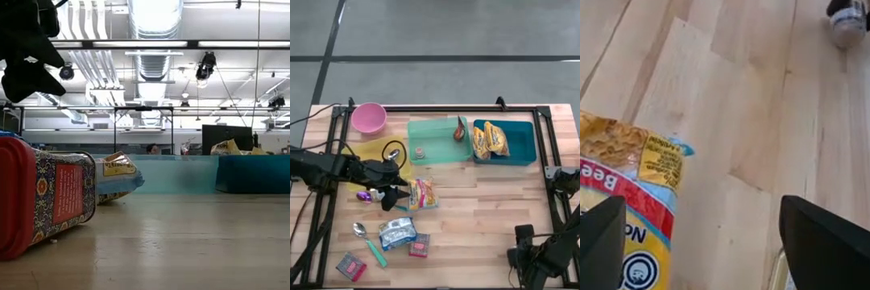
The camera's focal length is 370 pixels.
1. Where along the depth axis is point 802,26, counting from the camera?
Roughly 47.5 cm
2. Estimate, in the real 3D scene, the distance from point 603,61 to point 709,81.
Roughly 10.0 cm
3. Find the distance between point 802,26 and point 645,69.
Roughly 24.2 cm
